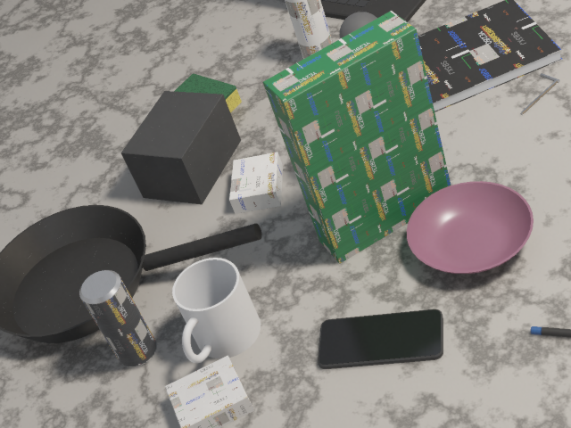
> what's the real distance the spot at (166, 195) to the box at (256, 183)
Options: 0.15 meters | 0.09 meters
0.15 meters
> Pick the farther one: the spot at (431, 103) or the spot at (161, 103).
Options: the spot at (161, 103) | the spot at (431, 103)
the spot at (161, 103)
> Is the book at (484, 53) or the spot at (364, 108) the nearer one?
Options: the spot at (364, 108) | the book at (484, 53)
the spot at (364, 108)
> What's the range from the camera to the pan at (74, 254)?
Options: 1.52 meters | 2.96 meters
1.52 meters
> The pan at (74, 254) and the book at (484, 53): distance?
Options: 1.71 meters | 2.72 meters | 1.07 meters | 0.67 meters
0.67 meters
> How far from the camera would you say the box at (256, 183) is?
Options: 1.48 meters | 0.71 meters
1.48 meters
